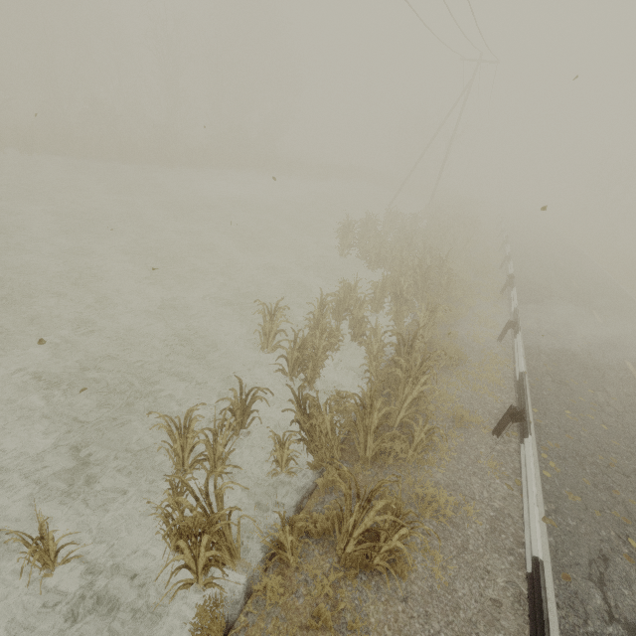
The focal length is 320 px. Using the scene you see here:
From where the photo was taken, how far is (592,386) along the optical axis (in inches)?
380

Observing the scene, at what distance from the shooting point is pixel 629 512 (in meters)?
6.07

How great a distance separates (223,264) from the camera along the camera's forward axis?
13836 mm

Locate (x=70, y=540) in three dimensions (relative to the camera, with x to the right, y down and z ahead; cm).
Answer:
(-365, 327, 469)

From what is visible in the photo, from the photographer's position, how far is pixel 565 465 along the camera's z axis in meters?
6.81

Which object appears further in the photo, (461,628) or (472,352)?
(472,352)

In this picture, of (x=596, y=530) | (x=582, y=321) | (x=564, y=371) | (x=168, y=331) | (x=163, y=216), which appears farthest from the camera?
(x=163, y=216)

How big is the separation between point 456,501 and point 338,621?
2.82 m

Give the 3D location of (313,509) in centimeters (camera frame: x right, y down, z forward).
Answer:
(-8, 321, 534)

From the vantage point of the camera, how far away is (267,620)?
4.02m

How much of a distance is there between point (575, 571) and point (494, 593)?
149 centimetres

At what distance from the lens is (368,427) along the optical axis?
18.9ft

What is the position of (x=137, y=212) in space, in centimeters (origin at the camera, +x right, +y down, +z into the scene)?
(-964, -566, 1700)

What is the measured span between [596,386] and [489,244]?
17.8m

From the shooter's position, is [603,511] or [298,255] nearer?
[603,511]

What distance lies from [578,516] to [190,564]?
21.9ft

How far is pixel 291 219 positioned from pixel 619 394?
61.8ft

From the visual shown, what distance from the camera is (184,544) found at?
3750 mm

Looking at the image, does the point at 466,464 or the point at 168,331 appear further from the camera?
the point at 168,331

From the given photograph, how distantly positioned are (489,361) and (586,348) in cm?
480

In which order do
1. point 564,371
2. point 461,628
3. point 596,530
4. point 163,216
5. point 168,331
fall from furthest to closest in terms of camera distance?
point 163,216
point 564,371
point 168,331
point 596,530
point 461,628

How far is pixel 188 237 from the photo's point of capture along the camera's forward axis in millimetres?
15633
